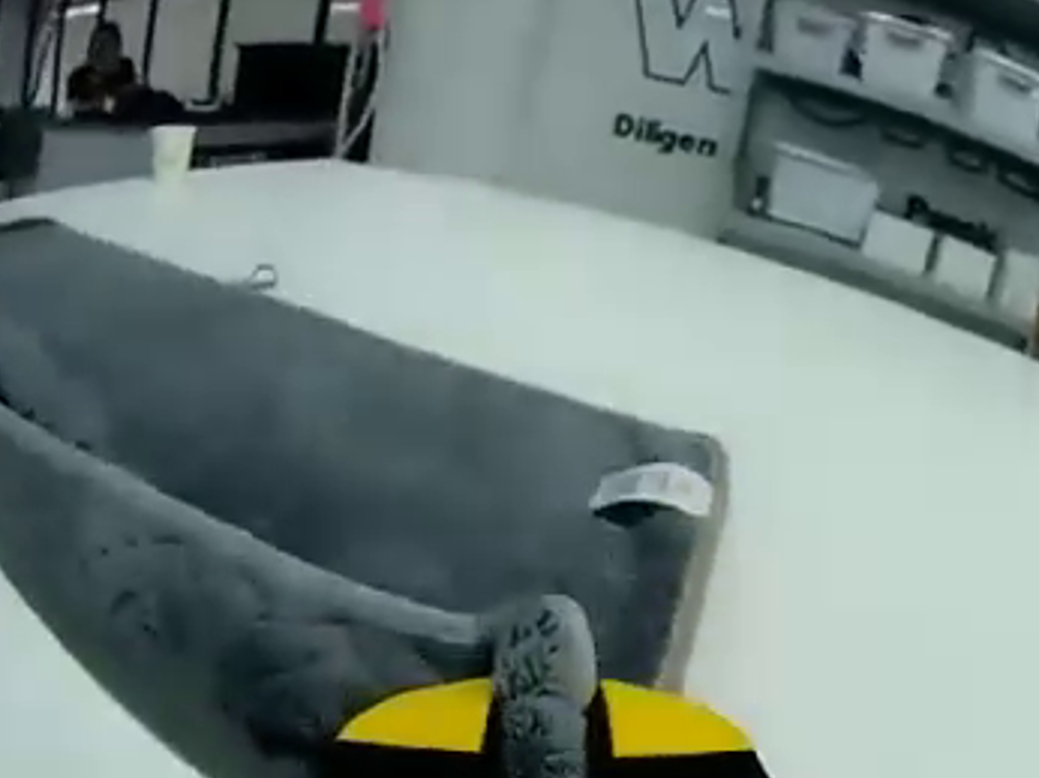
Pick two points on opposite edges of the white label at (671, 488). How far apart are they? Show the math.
Actual span ~ 4.8 cm
Opposite edges: (599, 486), (713, 490)
Apparent span = sqrt((713 - 599)**2 + (490 - 486)**2) = 114 px
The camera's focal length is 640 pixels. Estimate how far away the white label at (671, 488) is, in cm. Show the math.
Distance = focal length * actual span / apparent span = 640 * 4.8 / 114 = 26.9 cm
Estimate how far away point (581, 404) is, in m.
0.339
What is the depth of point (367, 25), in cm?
246.6
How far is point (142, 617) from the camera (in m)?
0.146
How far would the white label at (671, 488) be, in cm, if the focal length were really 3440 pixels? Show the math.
Distance = focal length * actual span / apparent span = 3440 * 4.8 / 114 = 144.8 cm
